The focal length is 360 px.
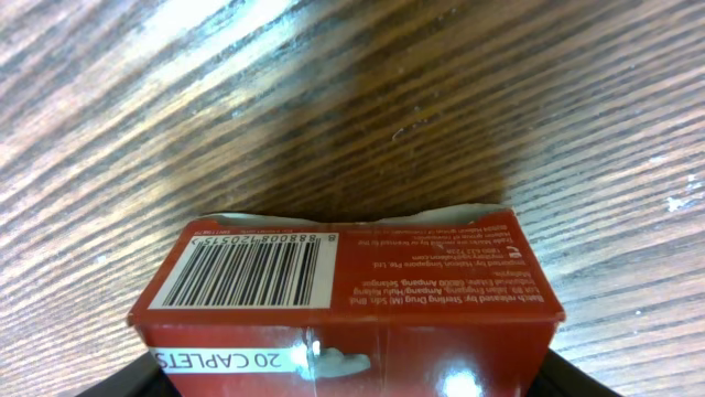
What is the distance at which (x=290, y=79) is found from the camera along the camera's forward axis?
6.3 centimetres

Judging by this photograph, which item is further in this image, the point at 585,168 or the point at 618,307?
the point at 618,307

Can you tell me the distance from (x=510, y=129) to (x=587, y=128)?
1.4 centimetres

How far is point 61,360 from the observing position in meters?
0.126

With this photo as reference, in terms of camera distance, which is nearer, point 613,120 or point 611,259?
point 613,120

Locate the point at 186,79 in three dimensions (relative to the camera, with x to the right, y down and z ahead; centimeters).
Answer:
(-2.9, -2.1, 6.4)

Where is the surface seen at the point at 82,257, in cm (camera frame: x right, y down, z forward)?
(-7.1, 1.6, 9.4)

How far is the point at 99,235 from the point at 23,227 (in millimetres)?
19

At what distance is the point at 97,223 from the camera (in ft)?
0.282

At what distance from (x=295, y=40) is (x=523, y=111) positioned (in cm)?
4.3

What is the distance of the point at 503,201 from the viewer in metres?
0.077

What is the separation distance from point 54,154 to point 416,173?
7.6cm

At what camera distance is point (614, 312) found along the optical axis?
98 millimetres

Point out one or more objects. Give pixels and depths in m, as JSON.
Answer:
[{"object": "red box", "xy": [353, 298], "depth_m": 0.059}]

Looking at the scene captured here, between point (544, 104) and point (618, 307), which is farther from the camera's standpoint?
point (618, 307)

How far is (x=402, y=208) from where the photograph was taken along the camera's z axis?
80 mm

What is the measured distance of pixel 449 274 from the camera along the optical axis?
6.3 cm

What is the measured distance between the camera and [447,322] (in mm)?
56
